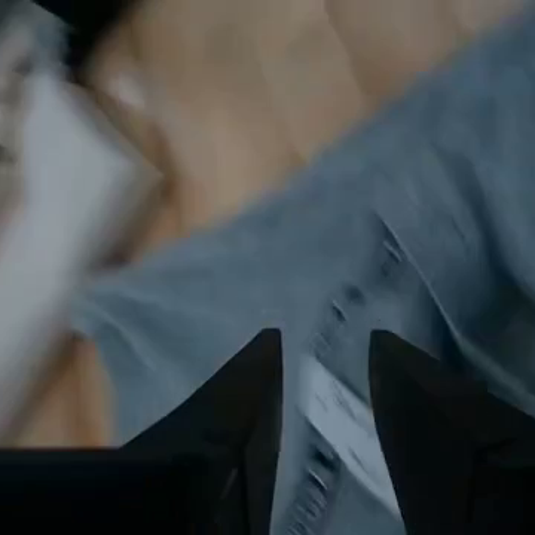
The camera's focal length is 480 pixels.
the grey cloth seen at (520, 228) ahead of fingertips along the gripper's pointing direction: 2.7 inches
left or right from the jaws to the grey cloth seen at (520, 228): Right
